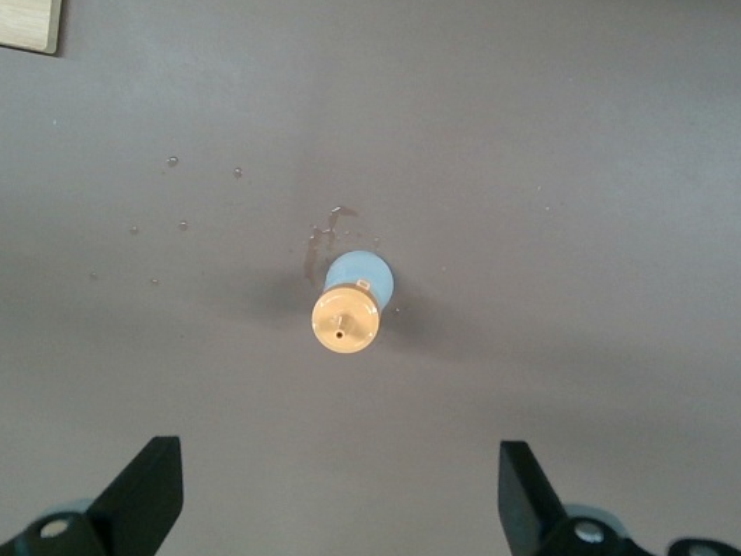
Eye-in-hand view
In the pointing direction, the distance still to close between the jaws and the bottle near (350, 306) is 25.7 cm.
